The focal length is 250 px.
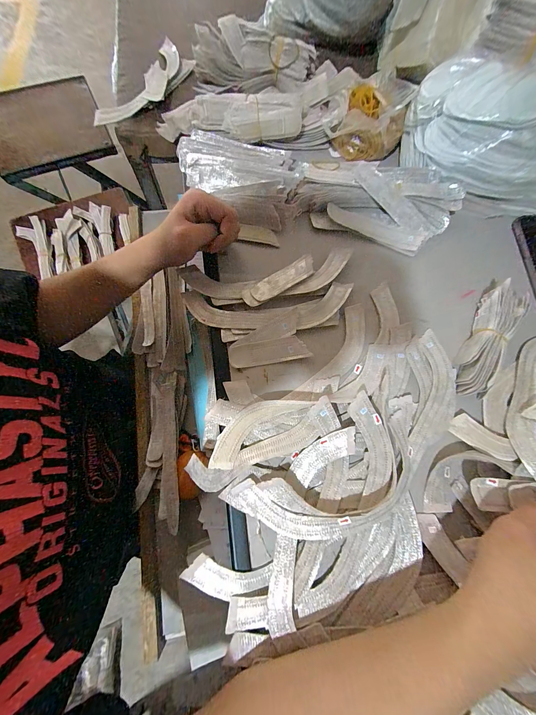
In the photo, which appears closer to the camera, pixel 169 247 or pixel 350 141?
pixel 169 247

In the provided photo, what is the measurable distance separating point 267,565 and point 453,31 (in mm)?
788

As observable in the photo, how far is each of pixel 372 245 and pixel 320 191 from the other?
0.10 m

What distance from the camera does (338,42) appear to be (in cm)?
45.6

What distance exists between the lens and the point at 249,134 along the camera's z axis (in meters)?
0.36

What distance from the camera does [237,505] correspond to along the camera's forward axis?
0.25m

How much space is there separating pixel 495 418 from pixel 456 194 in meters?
0.30

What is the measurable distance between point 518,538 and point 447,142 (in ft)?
1.43

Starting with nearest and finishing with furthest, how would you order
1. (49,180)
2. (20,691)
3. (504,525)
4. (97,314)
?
(20,691)
(504,525)
(97,314)
(49,180)

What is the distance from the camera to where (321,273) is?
0.32 metres

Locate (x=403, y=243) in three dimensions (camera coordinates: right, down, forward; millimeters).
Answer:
(189, -160, 345)

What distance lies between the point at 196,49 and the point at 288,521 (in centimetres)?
70.7

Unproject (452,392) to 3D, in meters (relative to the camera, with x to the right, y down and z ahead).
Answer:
(0.218, 0.042, 0.291)

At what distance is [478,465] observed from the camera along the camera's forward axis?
27.5cm

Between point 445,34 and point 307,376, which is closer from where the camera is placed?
point 307,376

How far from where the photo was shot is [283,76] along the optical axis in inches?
15.95

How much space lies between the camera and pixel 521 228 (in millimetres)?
353

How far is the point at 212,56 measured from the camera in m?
0.40

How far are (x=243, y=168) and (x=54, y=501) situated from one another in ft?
1.47

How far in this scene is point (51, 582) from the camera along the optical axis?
0.22m

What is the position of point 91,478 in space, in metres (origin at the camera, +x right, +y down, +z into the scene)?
(-0.217, 0.149, 0.303)

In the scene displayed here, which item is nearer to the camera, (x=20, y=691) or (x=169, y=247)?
(x=20, y=691)

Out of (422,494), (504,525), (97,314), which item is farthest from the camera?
(97,314)
